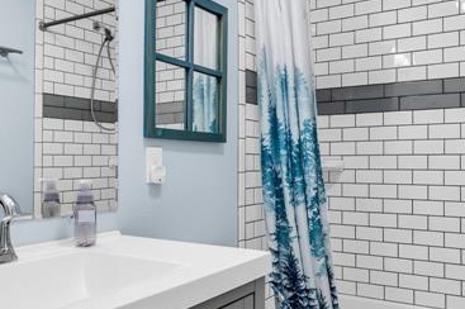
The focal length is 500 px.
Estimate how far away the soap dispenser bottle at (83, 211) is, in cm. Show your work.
Edges: (84, 183), (85, 247)
Real size ~ 19.1 cm
Size in the image = sqrt((85 - 84)**2 + (247 - 183)**2) = 64 px
Distance = focal length * real size / size in the image = 500 * 19.1 / 64 = 149.2 cm
